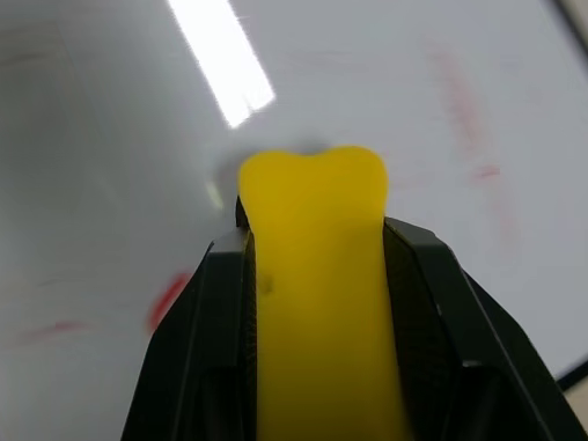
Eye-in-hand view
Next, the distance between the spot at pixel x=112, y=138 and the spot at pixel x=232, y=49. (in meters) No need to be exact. 0.04
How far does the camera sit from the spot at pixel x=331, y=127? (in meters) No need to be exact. 0.12
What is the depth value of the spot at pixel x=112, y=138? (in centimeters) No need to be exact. 11
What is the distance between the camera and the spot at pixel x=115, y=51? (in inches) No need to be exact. 4
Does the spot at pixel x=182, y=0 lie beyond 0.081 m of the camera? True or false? True
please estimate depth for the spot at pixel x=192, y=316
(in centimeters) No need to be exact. 7
